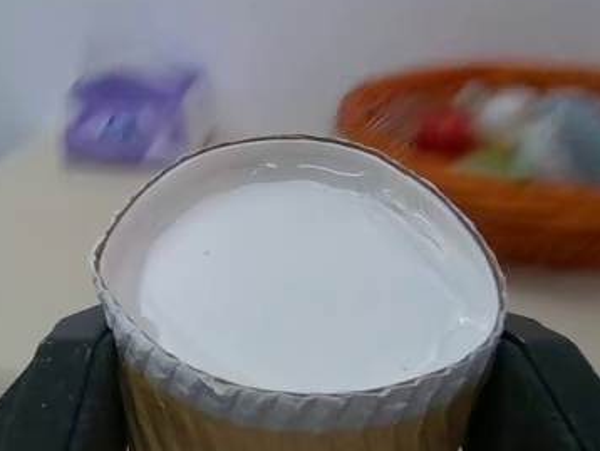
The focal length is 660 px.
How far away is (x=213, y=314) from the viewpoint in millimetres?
84

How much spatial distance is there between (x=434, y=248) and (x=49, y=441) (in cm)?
6.0

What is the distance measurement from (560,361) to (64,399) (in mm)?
56

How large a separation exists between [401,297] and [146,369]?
35 mm

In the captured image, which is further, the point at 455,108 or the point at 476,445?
the point at 455,108

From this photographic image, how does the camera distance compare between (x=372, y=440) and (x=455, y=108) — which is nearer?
(x=372, y=440)

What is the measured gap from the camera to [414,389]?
74mm

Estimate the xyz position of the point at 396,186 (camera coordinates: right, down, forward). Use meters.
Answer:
(0.015, -0.006, 0.107)

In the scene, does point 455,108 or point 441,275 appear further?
point 455,108

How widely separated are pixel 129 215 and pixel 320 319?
0.034 metres

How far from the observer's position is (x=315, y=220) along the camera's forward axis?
0.103m

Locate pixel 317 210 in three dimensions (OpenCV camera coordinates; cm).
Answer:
(0.3, -0.2, 10.4)

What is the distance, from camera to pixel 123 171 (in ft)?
1.983

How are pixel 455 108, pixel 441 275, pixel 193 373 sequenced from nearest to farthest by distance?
1. pixel 193 373
2. pixel 441 275
3. pixel 455 108

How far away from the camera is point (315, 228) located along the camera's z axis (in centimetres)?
10.1

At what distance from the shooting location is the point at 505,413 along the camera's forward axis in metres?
0.081

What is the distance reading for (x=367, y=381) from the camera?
0.074 metres

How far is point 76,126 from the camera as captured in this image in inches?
24.04

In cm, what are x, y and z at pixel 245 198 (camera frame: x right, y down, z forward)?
(-0.9, -0.4, 10.6)

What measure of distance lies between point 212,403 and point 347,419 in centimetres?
1.5

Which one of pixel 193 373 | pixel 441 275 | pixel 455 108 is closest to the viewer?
pixel 193 373

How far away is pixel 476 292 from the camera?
91 mm
